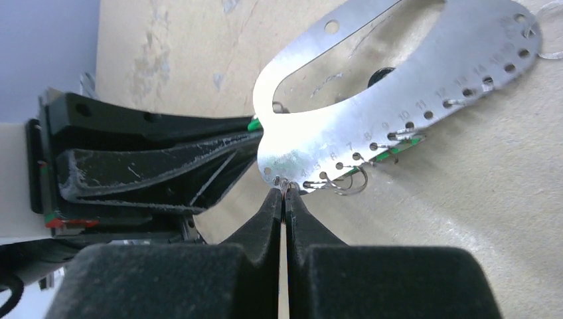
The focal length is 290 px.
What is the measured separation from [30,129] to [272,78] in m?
0.121

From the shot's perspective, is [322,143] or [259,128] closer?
[322,143]

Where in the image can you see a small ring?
[287, 186]

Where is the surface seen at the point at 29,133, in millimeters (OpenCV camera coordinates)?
(-120, -14, 133)

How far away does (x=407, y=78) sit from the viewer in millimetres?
138

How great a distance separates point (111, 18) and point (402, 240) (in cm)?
50.2

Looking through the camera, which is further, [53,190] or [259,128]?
[259,128]

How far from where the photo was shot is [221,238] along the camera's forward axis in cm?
32.1

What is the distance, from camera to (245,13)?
0.817 ft

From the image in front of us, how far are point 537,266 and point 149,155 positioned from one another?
0.666ft

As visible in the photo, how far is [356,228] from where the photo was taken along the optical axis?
0.677 feet

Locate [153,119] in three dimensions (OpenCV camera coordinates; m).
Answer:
(-0.075, -0.025, 0.161)

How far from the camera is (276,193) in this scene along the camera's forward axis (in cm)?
13.3

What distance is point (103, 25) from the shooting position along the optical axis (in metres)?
0.456

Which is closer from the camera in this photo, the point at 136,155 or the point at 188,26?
the point at 136,155

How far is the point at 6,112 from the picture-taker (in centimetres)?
49.3

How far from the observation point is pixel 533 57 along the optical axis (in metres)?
0.129

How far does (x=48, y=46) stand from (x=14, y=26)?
0.152ft
